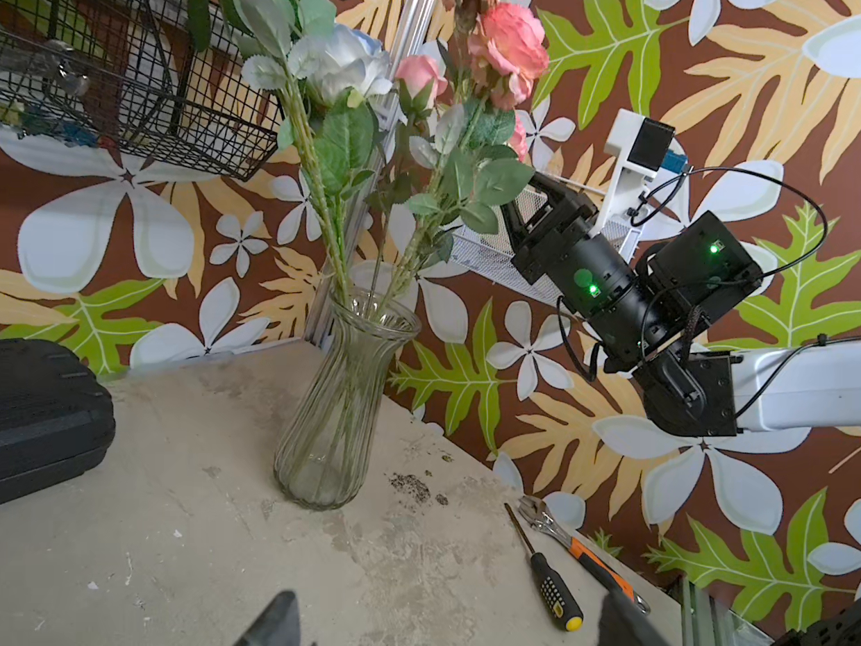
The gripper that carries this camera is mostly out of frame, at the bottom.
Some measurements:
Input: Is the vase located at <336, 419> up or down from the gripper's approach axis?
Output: Down
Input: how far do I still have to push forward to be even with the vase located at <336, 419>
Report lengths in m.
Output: 0.35 meters
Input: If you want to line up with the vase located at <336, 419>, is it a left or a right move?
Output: Left
